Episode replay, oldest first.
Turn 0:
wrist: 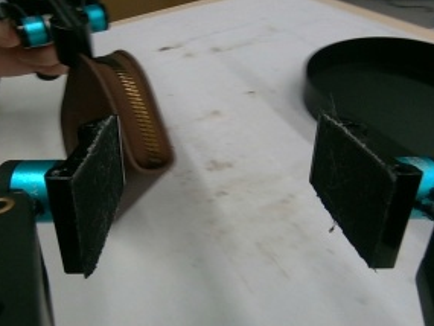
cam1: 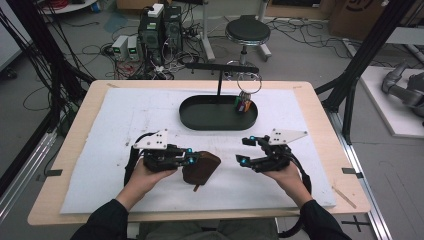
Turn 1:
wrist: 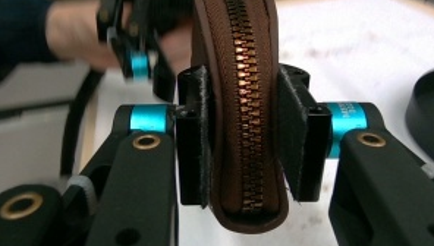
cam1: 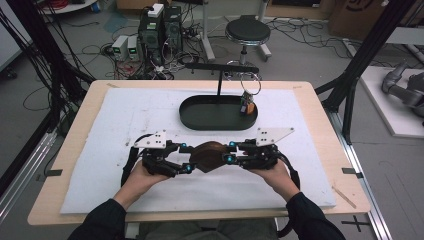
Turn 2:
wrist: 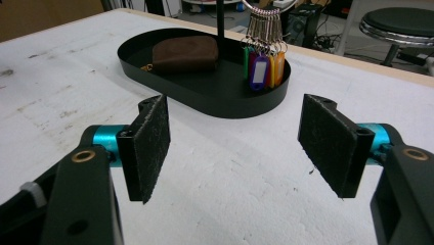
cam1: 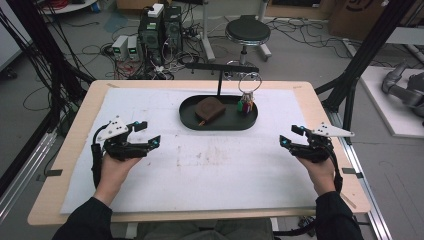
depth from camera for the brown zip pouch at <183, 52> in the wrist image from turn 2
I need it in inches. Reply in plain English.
Its depth is about 13.9 inches.
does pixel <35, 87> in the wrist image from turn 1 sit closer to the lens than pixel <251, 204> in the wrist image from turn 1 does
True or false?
false
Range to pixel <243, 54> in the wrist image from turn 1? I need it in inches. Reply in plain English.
4.0 inches from the camera.
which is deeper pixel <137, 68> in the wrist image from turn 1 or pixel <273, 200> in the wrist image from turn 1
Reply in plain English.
The farther one is pixel <137, 68> in the wrist image from turn 1.
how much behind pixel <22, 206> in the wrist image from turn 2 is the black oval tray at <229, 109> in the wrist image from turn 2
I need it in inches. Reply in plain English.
7.9 inches more distance.
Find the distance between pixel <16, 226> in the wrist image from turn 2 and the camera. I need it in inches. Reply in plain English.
It's roughly 2.2 inches from the lens.
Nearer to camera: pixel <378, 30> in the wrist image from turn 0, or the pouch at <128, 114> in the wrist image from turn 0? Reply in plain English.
It looks like the pouch at <128, 114> in the wrist image from turn 0 is nearer.
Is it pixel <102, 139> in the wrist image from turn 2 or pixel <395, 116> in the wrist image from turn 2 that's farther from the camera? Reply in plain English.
That would be pixel <395, 116> in the wrist image from turn 2.
